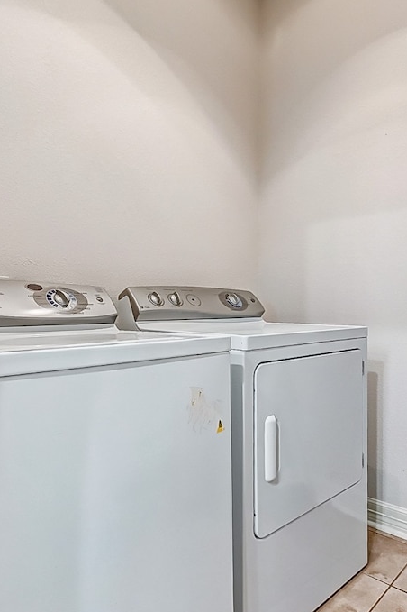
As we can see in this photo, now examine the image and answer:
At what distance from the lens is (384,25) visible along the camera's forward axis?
1708 millimetres

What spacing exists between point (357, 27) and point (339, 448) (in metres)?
1.72

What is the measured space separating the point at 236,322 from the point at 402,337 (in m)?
0.67

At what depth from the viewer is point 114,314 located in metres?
1.25

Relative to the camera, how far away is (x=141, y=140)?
164 cm

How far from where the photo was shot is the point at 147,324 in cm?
137

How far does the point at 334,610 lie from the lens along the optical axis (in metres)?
1.27

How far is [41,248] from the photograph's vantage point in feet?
4.50

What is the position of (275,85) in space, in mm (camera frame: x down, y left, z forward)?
(-1113, -366, 2120)

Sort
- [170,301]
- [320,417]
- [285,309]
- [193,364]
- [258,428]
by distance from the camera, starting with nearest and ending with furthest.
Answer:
[193,364], [258,428], [320,417], [170,301], [285,309]

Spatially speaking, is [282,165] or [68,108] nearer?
[68,108]

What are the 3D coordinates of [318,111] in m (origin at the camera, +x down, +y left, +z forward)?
(-0.90, -0.53, 1.94)

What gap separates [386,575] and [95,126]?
1.83m

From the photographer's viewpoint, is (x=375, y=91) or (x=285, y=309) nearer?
(x=375, y=91)

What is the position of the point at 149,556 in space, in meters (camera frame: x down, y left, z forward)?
(0.45, 0.10, 0.77)

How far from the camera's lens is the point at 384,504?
5.61 ft

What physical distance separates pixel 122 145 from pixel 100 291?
610 millimetres

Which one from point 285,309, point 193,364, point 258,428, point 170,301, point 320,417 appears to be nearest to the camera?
point 193,364

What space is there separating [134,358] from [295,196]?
5.00 feet

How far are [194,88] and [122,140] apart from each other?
49 cm

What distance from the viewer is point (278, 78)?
2.11 m

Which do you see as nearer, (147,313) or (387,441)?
(147,313)

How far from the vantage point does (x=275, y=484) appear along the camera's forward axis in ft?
3.56
